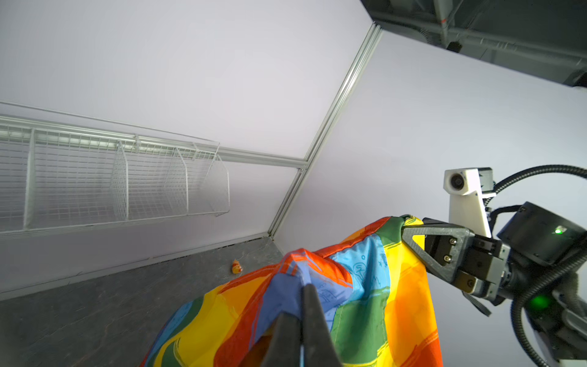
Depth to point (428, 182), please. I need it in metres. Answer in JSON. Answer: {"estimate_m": 0.659}
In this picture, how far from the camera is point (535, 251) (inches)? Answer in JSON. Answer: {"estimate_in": 9.0}
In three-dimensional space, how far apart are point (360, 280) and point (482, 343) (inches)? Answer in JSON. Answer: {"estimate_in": 27.9}
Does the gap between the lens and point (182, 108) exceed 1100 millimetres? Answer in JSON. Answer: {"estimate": false}
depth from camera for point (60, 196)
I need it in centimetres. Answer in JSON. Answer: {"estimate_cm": 44.4}
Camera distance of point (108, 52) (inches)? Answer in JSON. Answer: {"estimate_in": 15.0}
